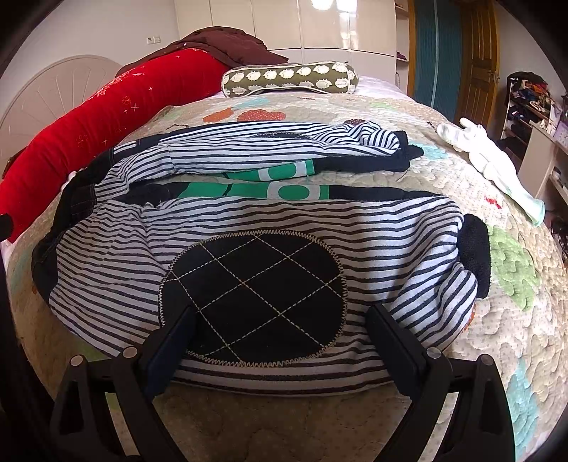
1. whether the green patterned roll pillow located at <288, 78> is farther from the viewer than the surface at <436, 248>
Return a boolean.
true
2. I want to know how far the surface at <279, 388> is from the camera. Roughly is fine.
8 cm
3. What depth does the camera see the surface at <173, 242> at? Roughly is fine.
14 cm
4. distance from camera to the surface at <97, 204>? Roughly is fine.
19 cm
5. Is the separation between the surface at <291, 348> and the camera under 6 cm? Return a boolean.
false
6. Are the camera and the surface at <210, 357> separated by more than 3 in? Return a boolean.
true
